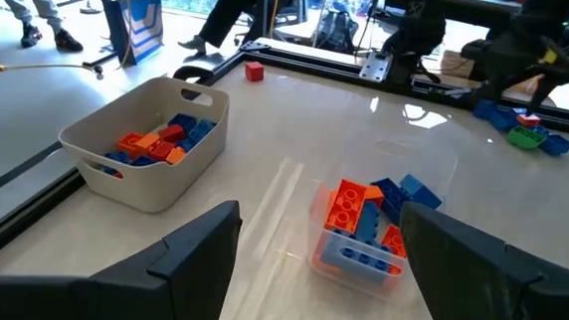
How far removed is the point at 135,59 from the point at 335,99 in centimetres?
262.9

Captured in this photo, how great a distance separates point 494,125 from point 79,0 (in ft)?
13.344

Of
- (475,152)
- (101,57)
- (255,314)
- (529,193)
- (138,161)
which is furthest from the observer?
(101,57)

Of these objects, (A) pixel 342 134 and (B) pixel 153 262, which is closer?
(B) pixel 153 262

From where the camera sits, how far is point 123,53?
271.4 cm

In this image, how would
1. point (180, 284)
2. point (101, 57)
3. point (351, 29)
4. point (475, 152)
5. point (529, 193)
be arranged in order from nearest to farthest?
point (180, 284)
point (529, 193)
point (475, 152)
point (101, 57)
point (351, 29)

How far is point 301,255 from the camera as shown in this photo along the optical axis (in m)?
0.362

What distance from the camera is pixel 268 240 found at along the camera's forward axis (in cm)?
37.4

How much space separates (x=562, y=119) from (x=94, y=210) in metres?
0.822

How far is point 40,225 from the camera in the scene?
14.37 inches

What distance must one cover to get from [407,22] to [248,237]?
0.511m

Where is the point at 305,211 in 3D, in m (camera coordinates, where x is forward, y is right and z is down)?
(0.416, 0.027, 0.066)

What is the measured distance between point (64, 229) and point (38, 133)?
76.81 inches

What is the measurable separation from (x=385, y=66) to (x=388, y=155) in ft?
1.063

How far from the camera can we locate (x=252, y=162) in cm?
48.3

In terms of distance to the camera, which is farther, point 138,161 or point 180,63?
point 180,63

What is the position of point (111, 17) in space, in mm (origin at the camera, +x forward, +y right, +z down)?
(2589, -1405, -1161)

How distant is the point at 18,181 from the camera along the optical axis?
1563 mm

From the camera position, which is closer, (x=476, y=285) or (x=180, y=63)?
(x=476, y=285)

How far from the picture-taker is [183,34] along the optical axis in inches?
126.04

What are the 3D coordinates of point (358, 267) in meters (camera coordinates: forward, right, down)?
(0.306, 0.071, 0.103)

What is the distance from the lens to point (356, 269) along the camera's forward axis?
1.016 feet

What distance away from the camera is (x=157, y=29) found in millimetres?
2946
